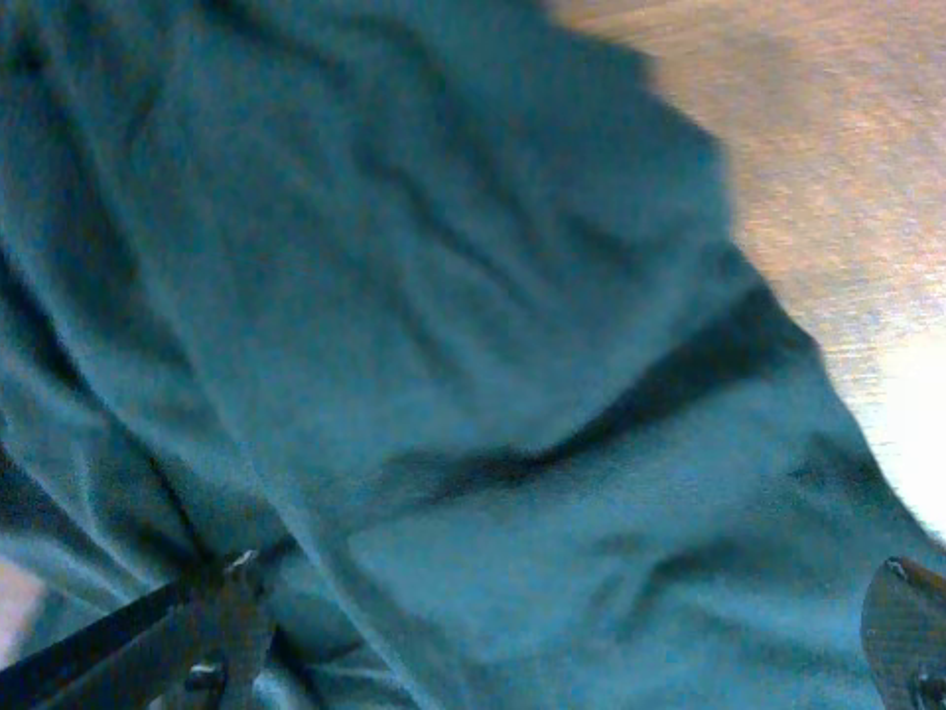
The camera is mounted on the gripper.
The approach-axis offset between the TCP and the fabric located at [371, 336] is 4.5 in.
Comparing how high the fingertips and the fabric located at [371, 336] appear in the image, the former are lower.
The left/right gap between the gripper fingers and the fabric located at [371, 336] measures 2.5 in left.
